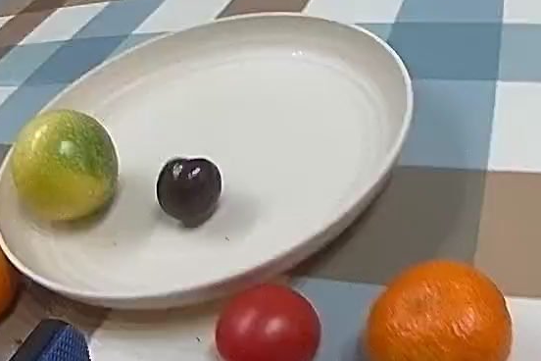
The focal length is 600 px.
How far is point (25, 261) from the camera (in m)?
0.216
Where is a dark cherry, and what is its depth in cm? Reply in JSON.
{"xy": [188, 189], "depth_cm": 23.2}
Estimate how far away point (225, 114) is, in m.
0.299
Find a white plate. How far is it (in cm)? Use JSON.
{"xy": [309, 81], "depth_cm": 30.6}
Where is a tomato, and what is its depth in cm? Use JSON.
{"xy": [267, 332], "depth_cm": 16.9}
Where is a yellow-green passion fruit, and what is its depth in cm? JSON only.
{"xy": [64, 165], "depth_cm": 23.1}
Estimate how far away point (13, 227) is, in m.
0.235
